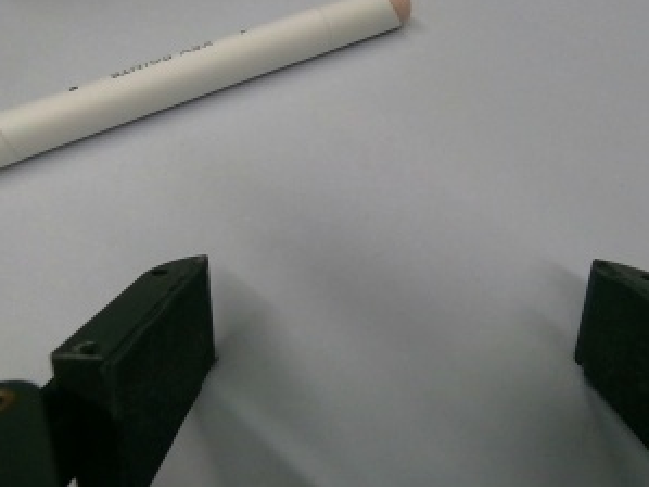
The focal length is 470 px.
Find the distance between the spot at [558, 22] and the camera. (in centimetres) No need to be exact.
The depth is 15 centimetres.
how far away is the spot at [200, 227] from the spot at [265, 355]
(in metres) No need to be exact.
Around 0.04 metres.
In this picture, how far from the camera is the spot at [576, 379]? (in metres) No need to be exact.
Somewhere near 0.10 metres.
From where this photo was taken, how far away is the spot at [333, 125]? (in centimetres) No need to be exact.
About 13 centimetres from the camera.
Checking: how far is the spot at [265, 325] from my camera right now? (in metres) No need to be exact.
Somewhere near 0.11 metres.
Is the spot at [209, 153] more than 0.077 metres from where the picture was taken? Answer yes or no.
yes
